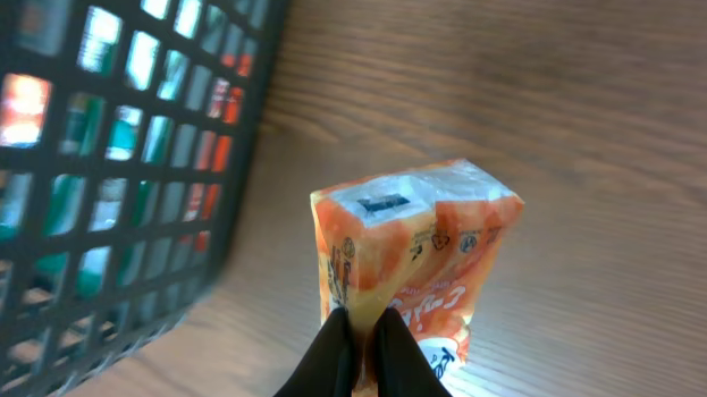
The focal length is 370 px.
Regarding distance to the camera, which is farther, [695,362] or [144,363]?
[144,363]

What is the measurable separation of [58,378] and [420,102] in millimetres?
278

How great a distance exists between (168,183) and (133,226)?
0.032 metres

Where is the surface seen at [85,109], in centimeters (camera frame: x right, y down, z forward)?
(-11.4, -3.8, 15.7)

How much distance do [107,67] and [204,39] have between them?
0.228 feet

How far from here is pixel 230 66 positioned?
251 mm

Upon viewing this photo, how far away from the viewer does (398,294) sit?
9.3 centimetres

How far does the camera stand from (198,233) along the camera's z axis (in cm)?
26.7

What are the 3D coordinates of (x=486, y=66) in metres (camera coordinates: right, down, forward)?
(0.098, -0.098, 0.270)

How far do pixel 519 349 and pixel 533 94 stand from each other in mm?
182

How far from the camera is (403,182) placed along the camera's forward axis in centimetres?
10.1

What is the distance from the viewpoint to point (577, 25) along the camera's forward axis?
25.3 cm

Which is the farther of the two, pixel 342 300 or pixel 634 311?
pixel 634 311

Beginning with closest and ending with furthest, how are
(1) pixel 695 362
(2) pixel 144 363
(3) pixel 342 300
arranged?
(3) pixel 342 300, (1) pixel 695 362, (2) pixel 144 363

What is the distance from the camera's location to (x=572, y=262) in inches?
9.84

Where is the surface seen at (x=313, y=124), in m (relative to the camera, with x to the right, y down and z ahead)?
(-0.033, -0.062, 0.308)

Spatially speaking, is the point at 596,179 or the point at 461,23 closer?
the point at 596,179

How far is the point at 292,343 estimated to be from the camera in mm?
309

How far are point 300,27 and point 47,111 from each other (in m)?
0.218

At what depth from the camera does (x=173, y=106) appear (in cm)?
20.6

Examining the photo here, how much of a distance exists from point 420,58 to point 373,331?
248mm

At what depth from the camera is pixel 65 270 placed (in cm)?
16.9

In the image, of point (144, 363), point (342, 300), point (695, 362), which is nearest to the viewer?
point (342, 300)
